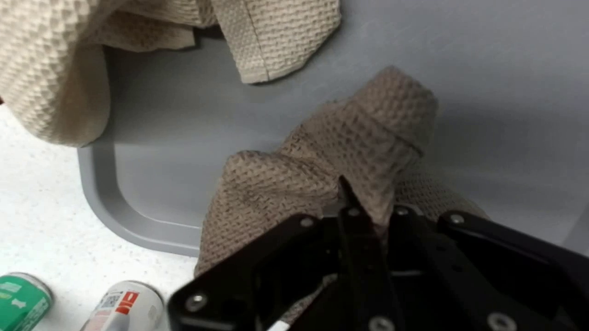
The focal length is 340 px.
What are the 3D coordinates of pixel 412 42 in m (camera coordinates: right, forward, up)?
(0.075, 0.219, 0.078)

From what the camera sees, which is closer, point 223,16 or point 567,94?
point 223,16

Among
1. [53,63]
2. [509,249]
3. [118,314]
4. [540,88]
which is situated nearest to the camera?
[509,249]

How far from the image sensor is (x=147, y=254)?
0.315 m

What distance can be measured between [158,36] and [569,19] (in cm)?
25.6

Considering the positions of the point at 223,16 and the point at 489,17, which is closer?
the point at 223,16

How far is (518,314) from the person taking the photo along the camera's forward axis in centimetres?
7.2

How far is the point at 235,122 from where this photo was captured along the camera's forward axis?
0.249 meters

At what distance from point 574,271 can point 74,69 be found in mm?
262

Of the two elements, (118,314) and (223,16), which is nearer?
(223,16)

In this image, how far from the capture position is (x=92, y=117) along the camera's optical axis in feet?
0.733

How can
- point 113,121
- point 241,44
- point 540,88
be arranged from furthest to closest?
1. point 113,121
2. point 540,88
3. point 241,44

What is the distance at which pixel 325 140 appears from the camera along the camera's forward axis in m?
0.155

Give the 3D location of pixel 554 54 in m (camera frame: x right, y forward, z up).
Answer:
(0.167, 0.218, 0.070)

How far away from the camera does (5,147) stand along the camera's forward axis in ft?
0.890

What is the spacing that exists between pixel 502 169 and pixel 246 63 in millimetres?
206

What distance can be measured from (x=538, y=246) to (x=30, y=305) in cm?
40.5

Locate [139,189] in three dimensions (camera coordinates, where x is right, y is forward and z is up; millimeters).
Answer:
(-132, 281, -23)

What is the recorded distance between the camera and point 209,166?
0.268 meters

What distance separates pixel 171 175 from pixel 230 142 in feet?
0.195

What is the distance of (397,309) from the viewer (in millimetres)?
73

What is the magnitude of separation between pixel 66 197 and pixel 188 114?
0.469 ft

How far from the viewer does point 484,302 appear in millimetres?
75
